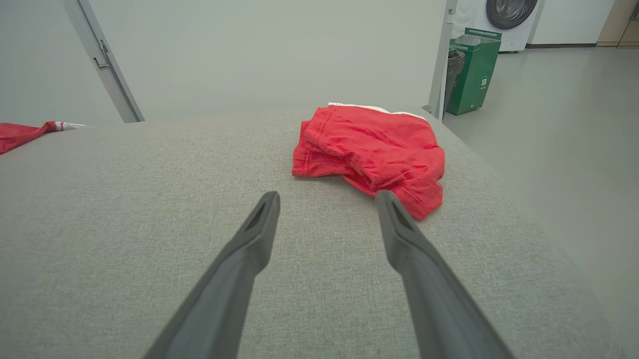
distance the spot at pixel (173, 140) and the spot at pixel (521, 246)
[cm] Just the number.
43.9

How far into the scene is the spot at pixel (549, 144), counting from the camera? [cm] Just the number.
105.3

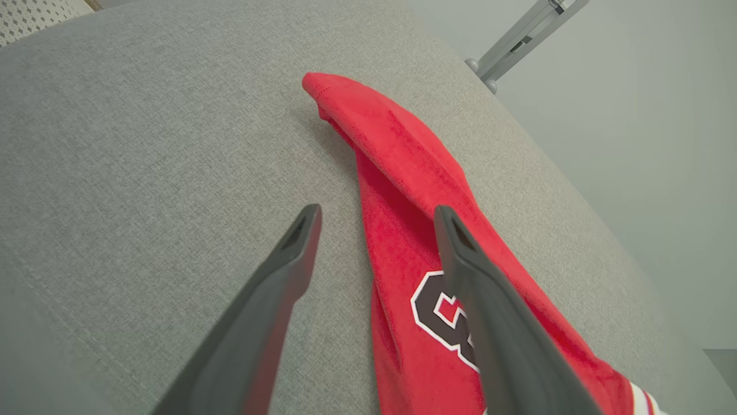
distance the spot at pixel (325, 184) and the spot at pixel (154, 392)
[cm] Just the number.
15.1

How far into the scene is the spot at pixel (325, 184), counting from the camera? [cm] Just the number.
20.1

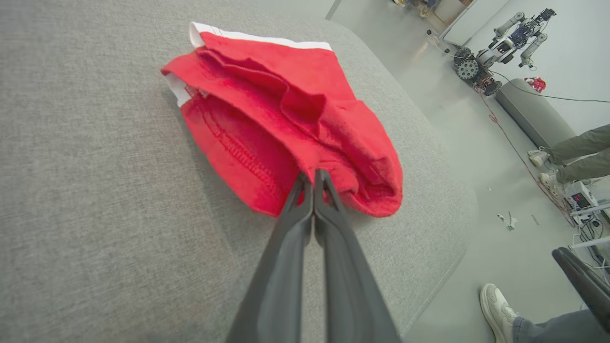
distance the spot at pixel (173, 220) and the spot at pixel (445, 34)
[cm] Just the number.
355.7

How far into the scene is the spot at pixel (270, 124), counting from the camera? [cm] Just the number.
13.6

